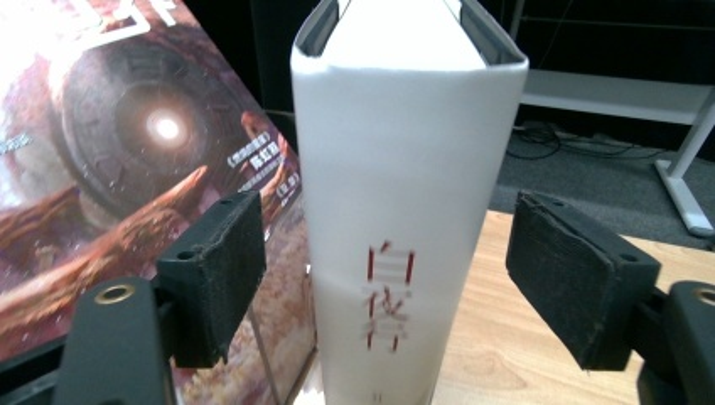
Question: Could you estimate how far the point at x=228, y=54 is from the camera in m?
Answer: Its depth is about 1.24 m.

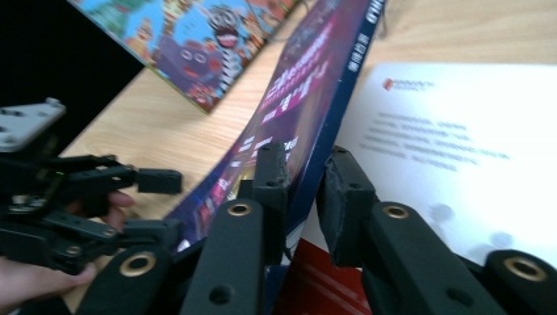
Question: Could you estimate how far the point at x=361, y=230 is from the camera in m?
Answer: Its depth is about 0.08 m.

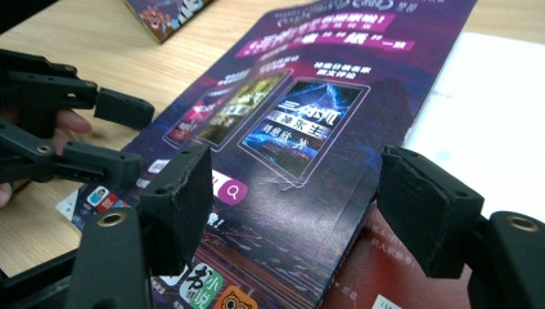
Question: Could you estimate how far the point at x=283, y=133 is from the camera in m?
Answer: Its depth is about 0.16 m.

